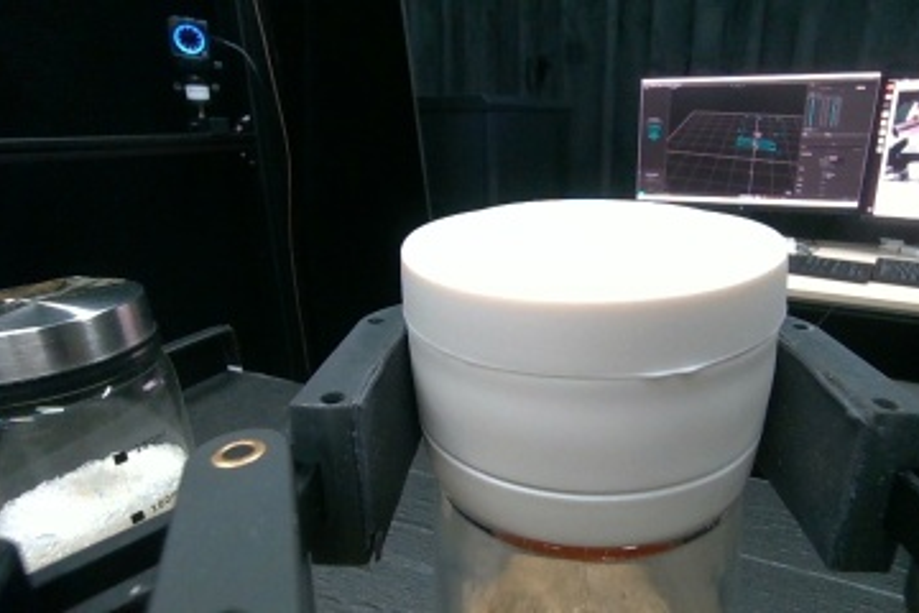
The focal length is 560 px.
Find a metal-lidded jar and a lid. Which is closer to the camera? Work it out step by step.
Metal-lidded jar: at (93, 432), depth: about 15.3 cm
Lid: at (562, 287), depth: about 6.8 cm
Compare the depths: 6.8 < 15.3
Answer: lid
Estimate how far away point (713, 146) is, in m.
1.591
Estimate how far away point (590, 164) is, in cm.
190.9
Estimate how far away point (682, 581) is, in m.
0.081
